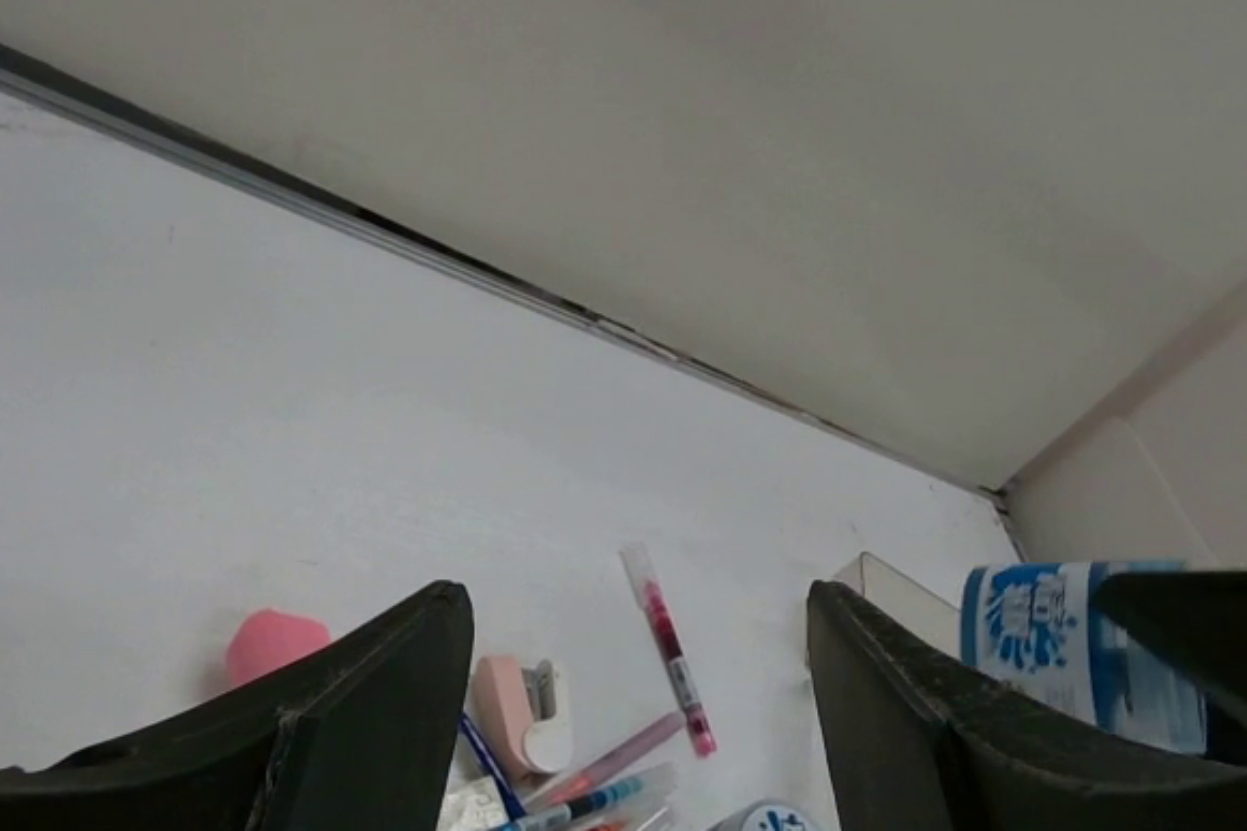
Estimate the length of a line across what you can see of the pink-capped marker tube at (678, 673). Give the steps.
True span ~ 14.3 cm
Opposite edges: (630, 544), (709, 755)
Apparent span = sqrt((709 - 630)**2 + (755 - 544)**2) = 225 px
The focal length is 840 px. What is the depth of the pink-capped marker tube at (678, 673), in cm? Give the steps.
Depth = focal length * true span / apparent span = 840 * 14.3 / 225 = 53.4 cm
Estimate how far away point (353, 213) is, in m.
0.599
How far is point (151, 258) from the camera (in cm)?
46.5
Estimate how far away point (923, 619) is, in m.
0.621
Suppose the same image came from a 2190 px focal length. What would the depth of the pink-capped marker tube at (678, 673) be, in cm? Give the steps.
Depth = focal length * true span / apparent span = 2190 * 14.3 / 225 = 139.2 cm
